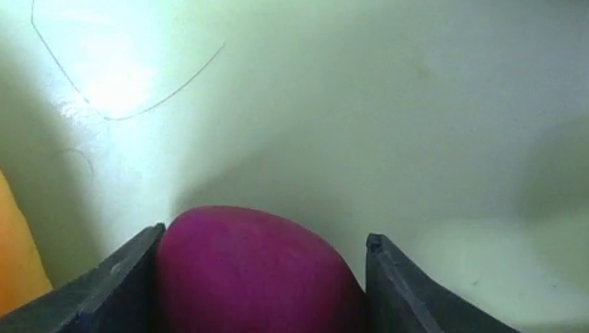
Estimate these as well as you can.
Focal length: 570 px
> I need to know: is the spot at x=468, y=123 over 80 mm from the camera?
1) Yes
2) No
1
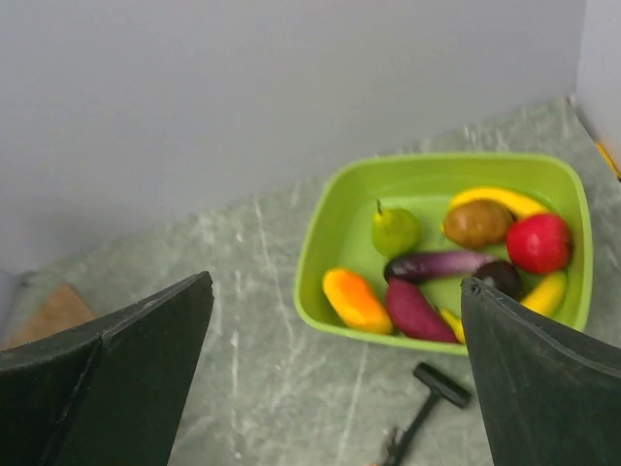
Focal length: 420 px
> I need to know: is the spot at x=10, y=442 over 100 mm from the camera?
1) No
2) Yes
1
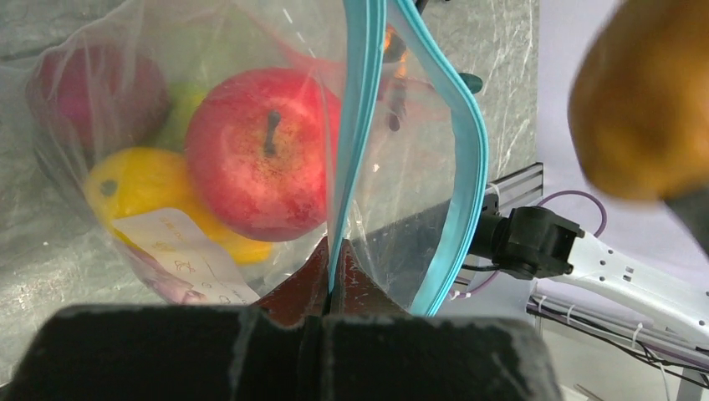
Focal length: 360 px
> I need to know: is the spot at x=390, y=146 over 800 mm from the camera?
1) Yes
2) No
2
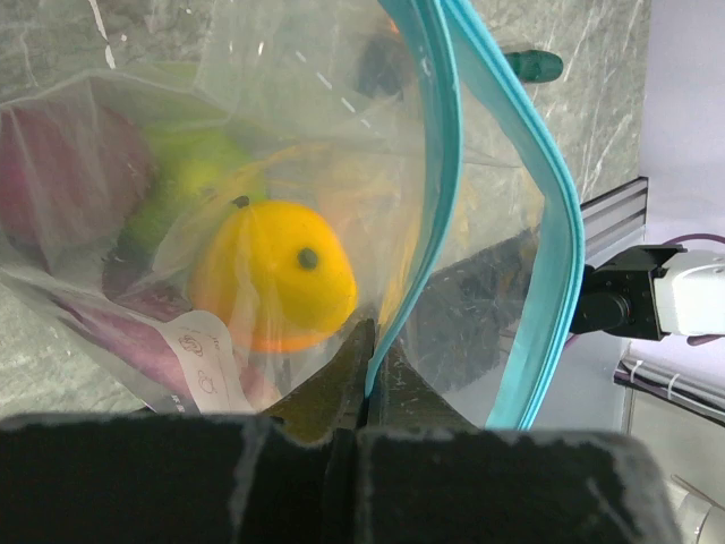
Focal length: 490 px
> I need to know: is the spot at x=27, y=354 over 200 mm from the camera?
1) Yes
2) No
1
